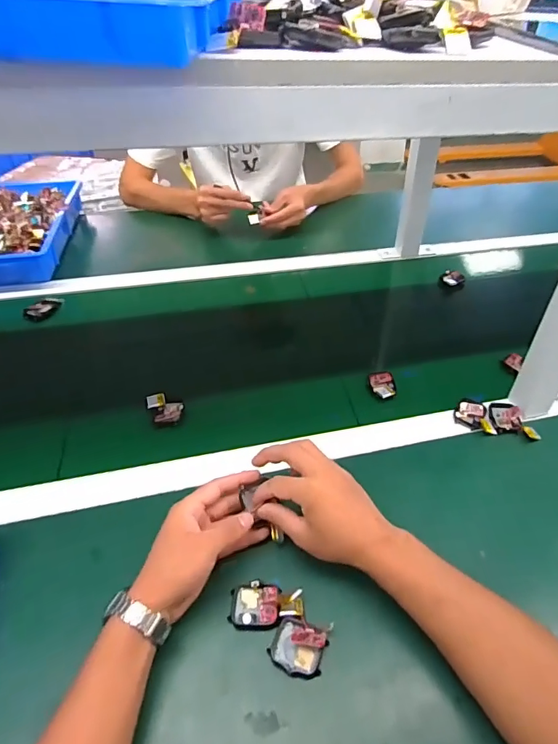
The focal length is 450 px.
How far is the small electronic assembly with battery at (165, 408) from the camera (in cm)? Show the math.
Endpoints: (146, 407), (184, 407)
Physical span ≈ 5.1 cm
Apparent span = 184 − 146 = 38 px
Depth = focal length × physical span / apparent span = 450 × 5.1 / 38 = 60.4 cm
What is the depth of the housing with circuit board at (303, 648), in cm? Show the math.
Endpoints: (305, 620), (287, 675)
Physical span ≈ 5.1 cm
Apparent span = √((305 − 287)² + (675 − 620)²) = 58 px
Depth = focal length × physical span / apparent span = 450 × 5.1 / 58 = 39.6 cm
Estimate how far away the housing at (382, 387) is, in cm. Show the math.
Endpoints: (368, 385), (396, 385)
Physical span ≈ 4.0 cm
Apparent span = 396 − 368 = 28 px
Depth = focal length × physical span / apparent span = 450 × 4.0 / 28 = 64.3 cm
